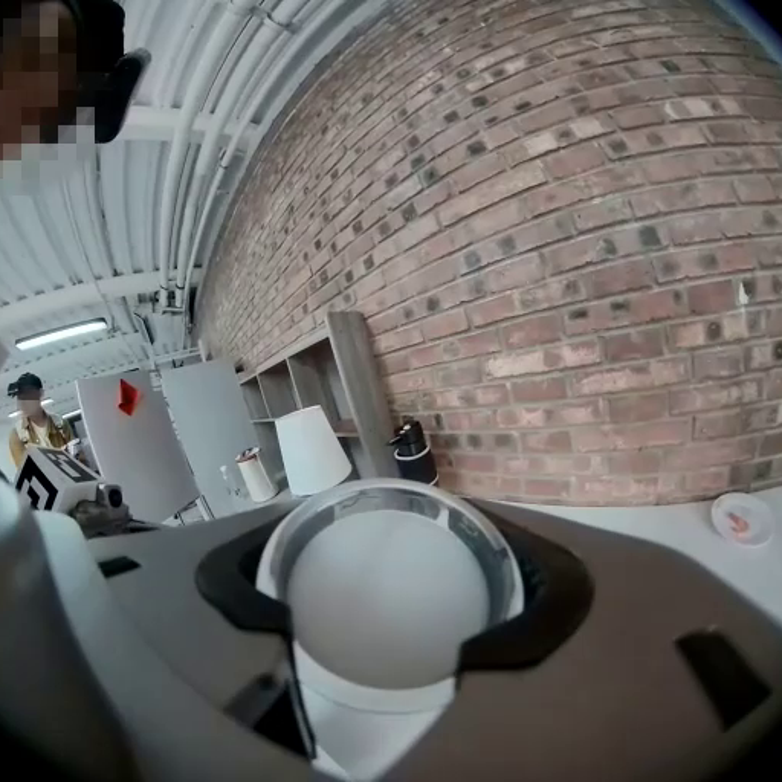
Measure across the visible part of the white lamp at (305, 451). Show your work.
Actual size ≈ 13.6 cm
Endpoints: (283, 461), (338, 439)
Apparent size = √((338 − 283)² + (461 − 439)²) = 59 px
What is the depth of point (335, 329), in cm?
57.6
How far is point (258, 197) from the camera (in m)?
0.891
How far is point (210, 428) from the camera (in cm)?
125.8
